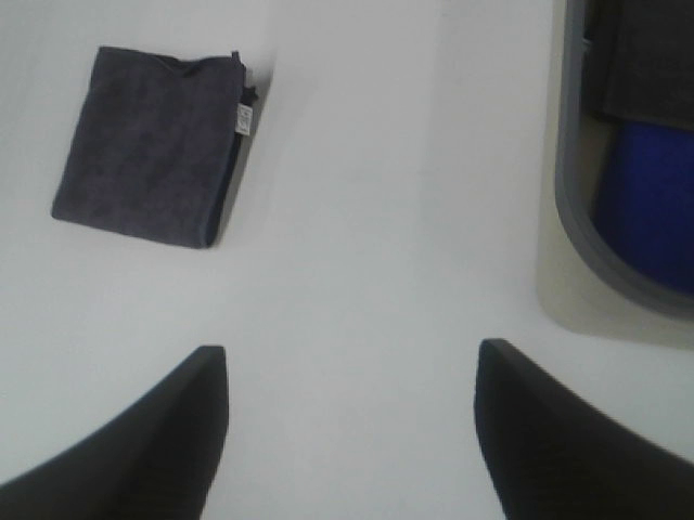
Is the gap between the camera and the spot at (296, 192) smaller than 100 centimeters?

Yes

Check: the folded towel near (146, 146) nearer than 89 centimeters to camera?

Yes

Guess how far the tag near (244, 118) is from the lens. I need it in centimetres. Tell me briefly.

The depth is 46.7 centimeters.

The spot at (264, 126) vs the spot at (352, 395): is the first one farther from the camera?

Yes

How much further from the lens than the spot at (616, 463) is the spot at (433, 81), in centimetres? Tell me briefly.

39.2 centimeters more distance.

What is the distance between the camera and the spot at (425, 168), in centimetres? Tell me briefly.

The depth is 44.4 centimeters.

Need depth of the spot at (459, 150) from the camera. I need it in centimetres. Tell me briefly.

The spot at (459, 150) sits about 44.3 centimeters away.

Tell me how far it is between the tag near (244, 118) and the folded towel near (146, 146). I need it in centimetres. Tell me briefly.

Just about 9.0 centimeters.

